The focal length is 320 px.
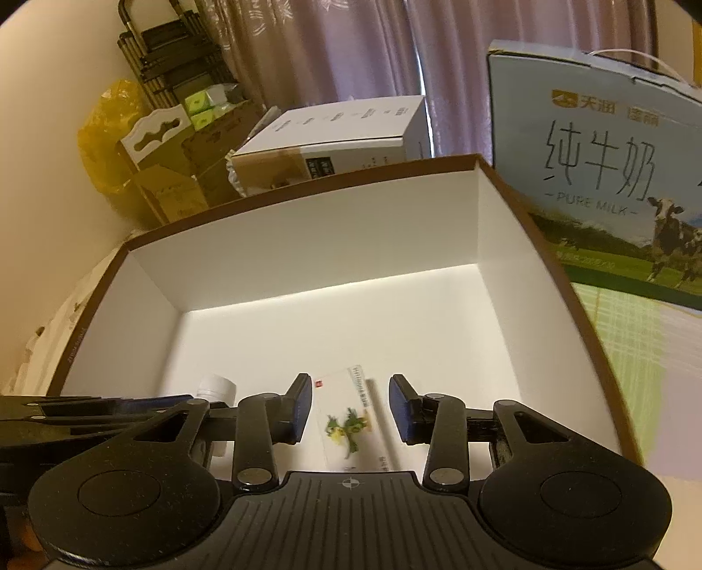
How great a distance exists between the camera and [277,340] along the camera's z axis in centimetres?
29.8

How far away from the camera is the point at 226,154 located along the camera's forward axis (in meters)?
0.926

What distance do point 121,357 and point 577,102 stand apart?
1.375ft

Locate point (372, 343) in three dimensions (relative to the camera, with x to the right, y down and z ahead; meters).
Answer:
(0.019, 0.034, 0.273)

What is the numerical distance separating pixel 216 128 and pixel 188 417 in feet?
3.439

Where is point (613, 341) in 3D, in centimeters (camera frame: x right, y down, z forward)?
(22.4, 3.3, 21.2)

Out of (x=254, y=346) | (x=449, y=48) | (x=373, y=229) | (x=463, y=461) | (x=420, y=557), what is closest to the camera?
(x=420, y=557)

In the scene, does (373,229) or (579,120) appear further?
(373,229)

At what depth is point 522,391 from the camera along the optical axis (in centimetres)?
20.7

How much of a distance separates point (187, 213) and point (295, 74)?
0.804 metres

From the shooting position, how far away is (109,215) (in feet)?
3.887

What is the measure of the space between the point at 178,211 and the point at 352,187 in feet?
3.178

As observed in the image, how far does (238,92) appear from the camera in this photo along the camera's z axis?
100.5cm

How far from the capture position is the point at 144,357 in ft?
0.925

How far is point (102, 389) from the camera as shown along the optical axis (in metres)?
0.218

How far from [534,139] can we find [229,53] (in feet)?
5.682

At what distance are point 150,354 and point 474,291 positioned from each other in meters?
0.325

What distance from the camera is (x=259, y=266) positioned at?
11.86 inches

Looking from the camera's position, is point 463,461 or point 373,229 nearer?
point 463,461

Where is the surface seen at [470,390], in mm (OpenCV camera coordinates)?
(89, 65, 225)

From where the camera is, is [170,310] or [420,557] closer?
[420,557]

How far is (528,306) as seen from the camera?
0.183m

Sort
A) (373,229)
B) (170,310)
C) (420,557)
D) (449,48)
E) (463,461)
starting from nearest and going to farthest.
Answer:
(420,557)
(463,461)
(373,229)
(170,310)
(449,48)
